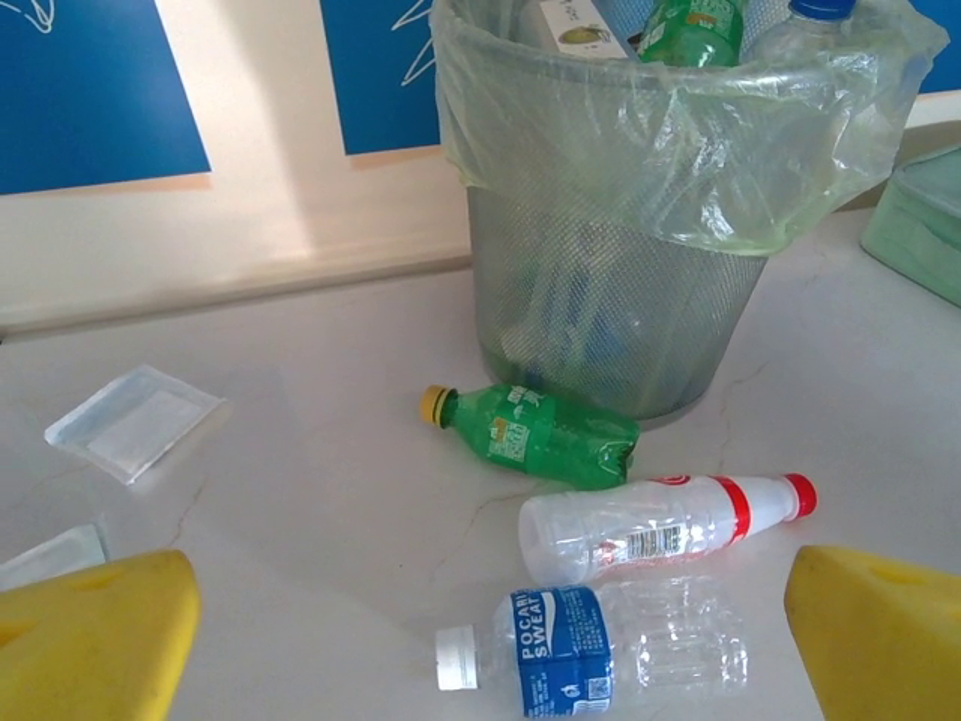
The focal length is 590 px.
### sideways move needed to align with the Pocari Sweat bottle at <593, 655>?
It comes to 53 mm to the right.

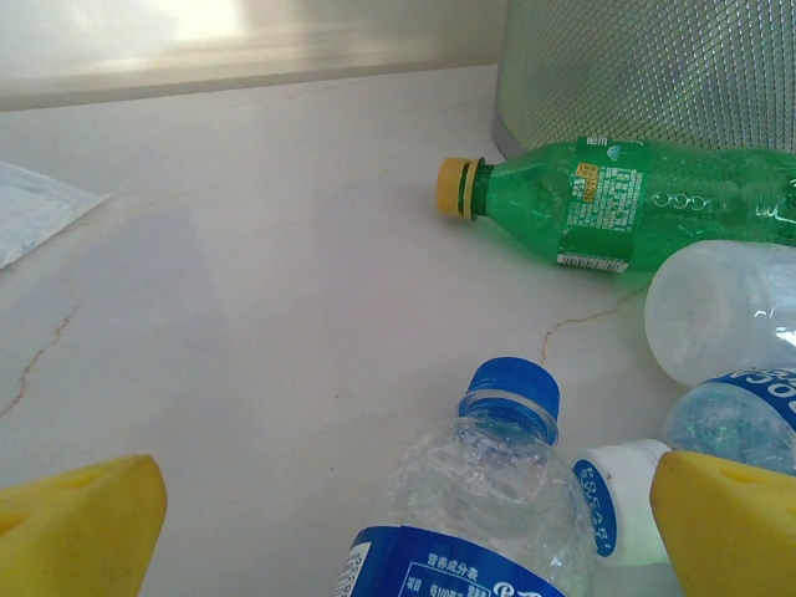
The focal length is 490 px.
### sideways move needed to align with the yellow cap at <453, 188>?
It comes to 24 mm to the right.

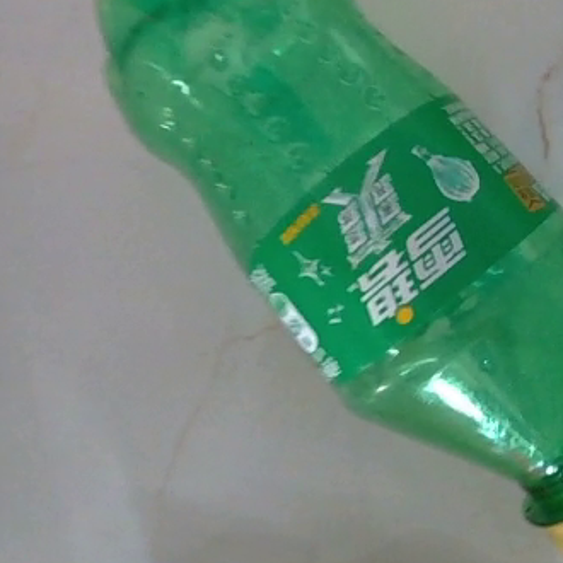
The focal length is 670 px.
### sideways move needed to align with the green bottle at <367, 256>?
It comes to 14 mm to the right.

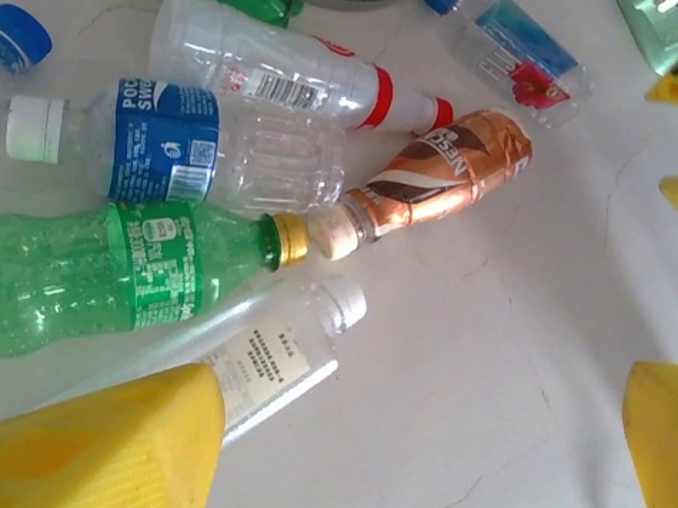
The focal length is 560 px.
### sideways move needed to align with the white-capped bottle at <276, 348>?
It comes to 68 mm to the left.

